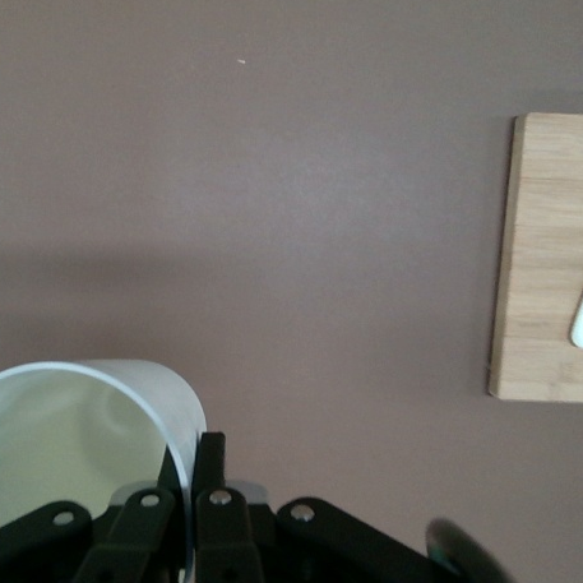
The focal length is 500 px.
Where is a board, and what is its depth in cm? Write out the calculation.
Location: (564, 258)
Edge pixels: (561, 401), (570, 115)
Span in the image = √((570 - 561)² + (401 - 115)²) = 286 px
True span ≈ 23.7 cm
Depth = focal length · true span / span in the image = 500 · 23.7 / 286 = 41.4 cm
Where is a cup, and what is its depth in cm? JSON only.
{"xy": [52, 462], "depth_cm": 18.7}
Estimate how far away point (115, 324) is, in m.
0.41
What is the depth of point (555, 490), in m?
0.44
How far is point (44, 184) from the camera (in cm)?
39.8
